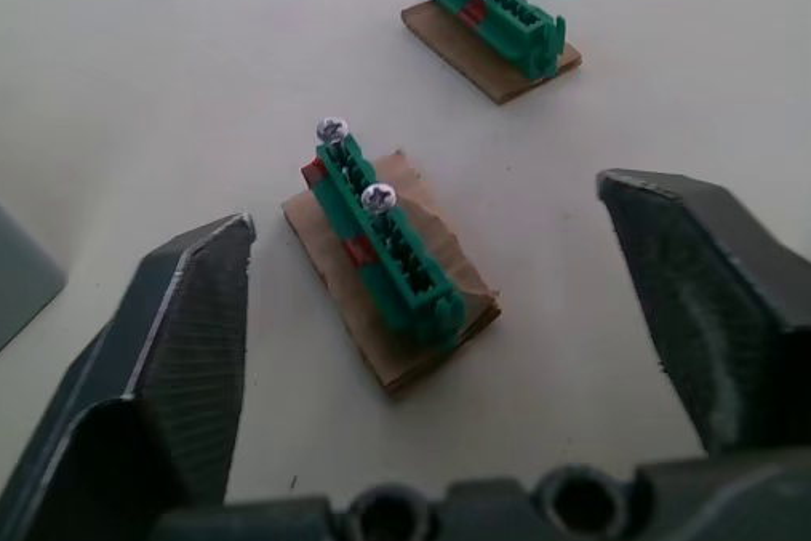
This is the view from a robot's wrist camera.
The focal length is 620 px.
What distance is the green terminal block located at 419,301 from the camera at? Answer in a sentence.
That's 3.9 inches.
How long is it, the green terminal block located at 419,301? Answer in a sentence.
It's about 1.8 inches long.
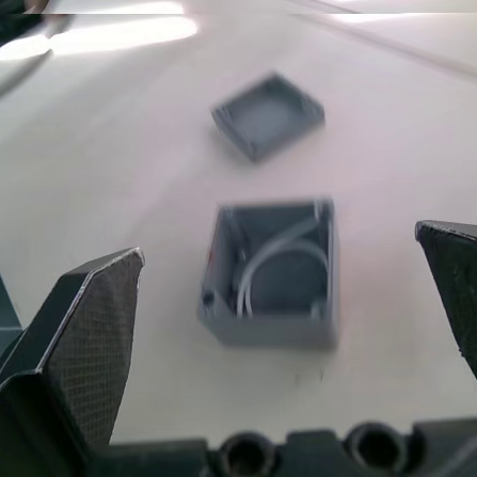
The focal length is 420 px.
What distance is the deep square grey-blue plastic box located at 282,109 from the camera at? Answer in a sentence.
That's 14.6 inches.
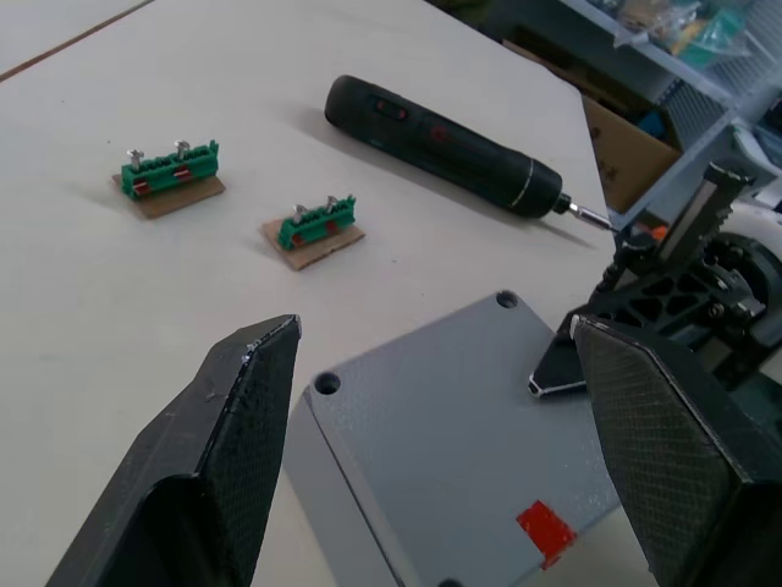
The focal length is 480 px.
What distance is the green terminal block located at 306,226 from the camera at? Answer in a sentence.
That's 9.1 inches.
